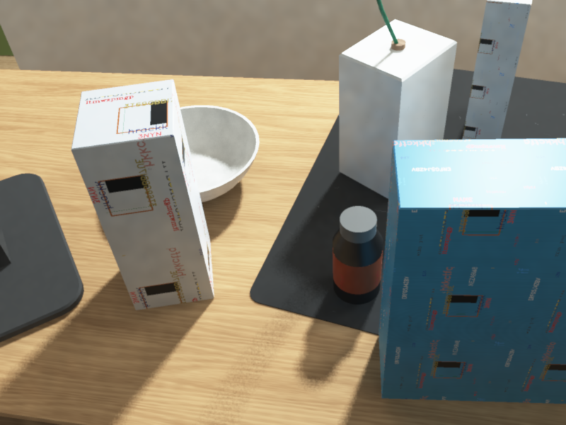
Operator: what depth is the box at (145, 191) at
Robot: 0.455 meters
Operator: the depth at the bottle at (357, 256)?
Robot: 0.495 meters
Operator: From this vantage point, how far off is the spot at pixel (44, 103)?
Robot: 0.808 meters
Operator: Tell me the distance from the viewpoint to the spot at pixel (366, 111).
Robot: 0.578 meters
Operator: Using depth, how far is the box at (145, 191) from the bottle at (357, 256)?
Robot: 0.177 meters
Operator: Determine the distance from the spot at pixel (327, 196) to the spot at pixel (154, 297).
Robot: 0.211 meters
Operator: Estimate the distance between the camera and the spot at pixel (327, 196).
Robot: 0.639 meters
Operator: What depth does the camera see the spot at pixel (364, 240) at?
Robot: 0.489 meters
